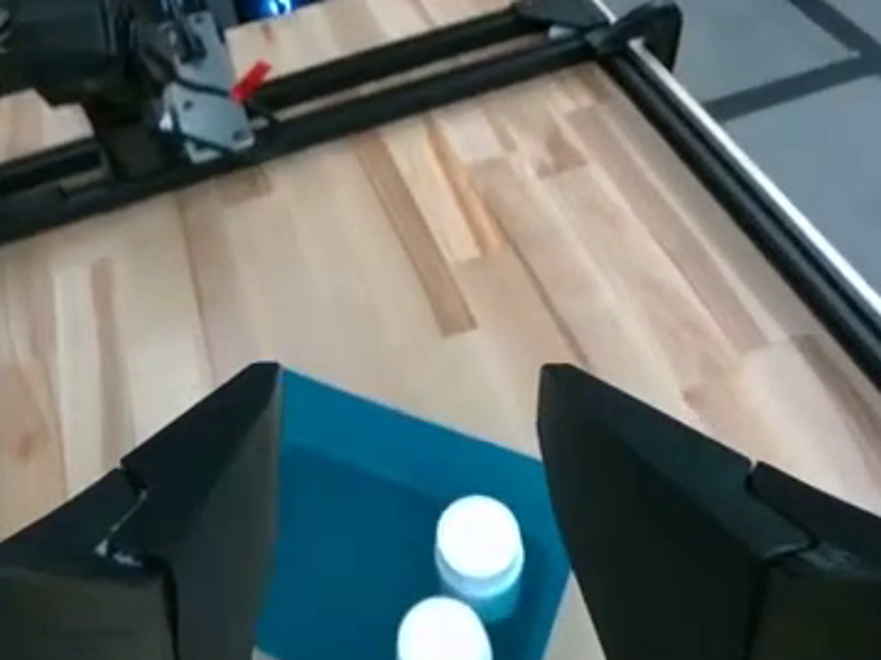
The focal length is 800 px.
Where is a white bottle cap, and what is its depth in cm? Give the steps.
Location: (445, 646)
Edges: (398, 653), (489, 653)
Span in pixels = 489 − 398 = 91 px
Physical span ≈ 3.6 cm
Distance = focal length × physical span ÷ span in pixels = 800 × 3.6 ÷ 91 = 31.6 cm
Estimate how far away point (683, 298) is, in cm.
49.2
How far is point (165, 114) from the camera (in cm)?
59.4
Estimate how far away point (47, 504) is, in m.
0.464
